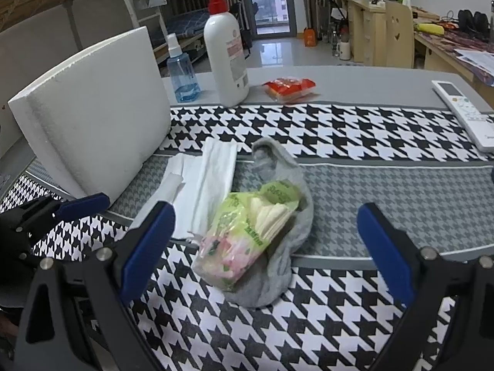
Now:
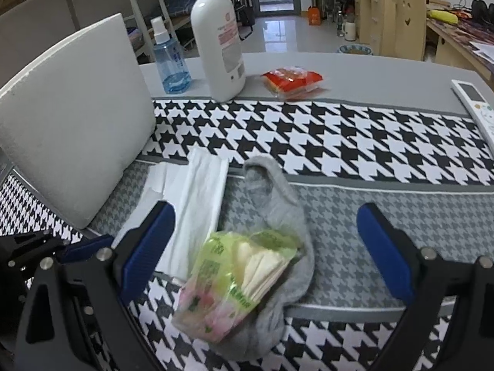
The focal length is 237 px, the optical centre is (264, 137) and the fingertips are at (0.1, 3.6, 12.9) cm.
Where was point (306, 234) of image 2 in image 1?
[305, 189]
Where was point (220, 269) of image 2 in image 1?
[236, 218]
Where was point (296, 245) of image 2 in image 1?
[298, 196]
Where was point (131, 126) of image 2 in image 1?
[152, 123]
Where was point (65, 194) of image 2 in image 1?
[92, 176]
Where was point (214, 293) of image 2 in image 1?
[231, 238]
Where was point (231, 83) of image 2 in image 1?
[237, 91]
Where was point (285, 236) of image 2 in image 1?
[289, 187]
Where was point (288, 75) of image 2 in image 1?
[286, 82]
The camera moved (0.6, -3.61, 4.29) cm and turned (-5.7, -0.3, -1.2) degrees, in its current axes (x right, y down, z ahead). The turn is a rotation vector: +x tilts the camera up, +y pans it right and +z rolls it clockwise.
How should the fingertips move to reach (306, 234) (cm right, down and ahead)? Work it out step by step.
In image 1: (305, 189)
Lens distortion: too large to triangulate
Estimated depth ≈ 13.0 cm
Right of the camera ≈ 2.5 cm
Down from the camera ≈ 5.7 cm
Offset = (right, down, depth) − fingertips = (2.5, 5.7, 13.0) − (0.1, 3.6, 12.9) = (2.4, 2.1, 0.1) cm
Would closing now pinch that exact spot? no
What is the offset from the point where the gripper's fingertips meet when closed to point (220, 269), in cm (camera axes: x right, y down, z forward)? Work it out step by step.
In image 1: (236, 218)
Lens distortion: too large to triangulate
Estimated depth ≈ 11.7 cm
Right of the camera ≈ -2.5 cm
Down from the camera ≈ 7.4 cm
Offset = (right, down, depth) − fingertips = (-2.5, 7.4, 11.7) − (0.1, 3.6, 12.9) = (-2.6, 3.8, -1.2) cm
Would closing now pinch that exact spot? no
